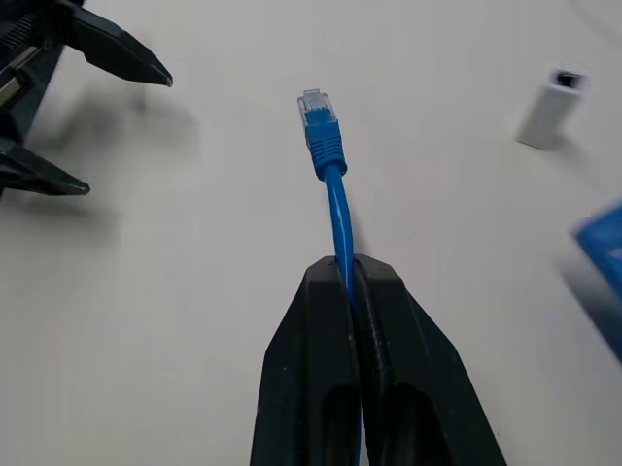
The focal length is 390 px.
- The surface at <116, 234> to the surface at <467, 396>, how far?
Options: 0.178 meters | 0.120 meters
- 0.178 meters
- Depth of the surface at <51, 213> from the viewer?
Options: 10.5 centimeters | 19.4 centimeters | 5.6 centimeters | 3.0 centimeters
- 19.4 centimeters
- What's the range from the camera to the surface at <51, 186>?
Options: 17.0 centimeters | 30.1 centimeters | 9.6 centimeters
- 17.0 centimeters
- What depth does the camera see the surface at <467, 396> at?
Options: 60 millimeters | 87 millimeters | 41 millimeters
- 60 millimeters
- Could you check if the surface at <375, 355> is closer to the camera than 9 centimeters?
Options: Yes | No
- Yes
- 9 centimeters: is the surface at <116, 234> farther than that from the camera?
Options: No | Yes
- Yes
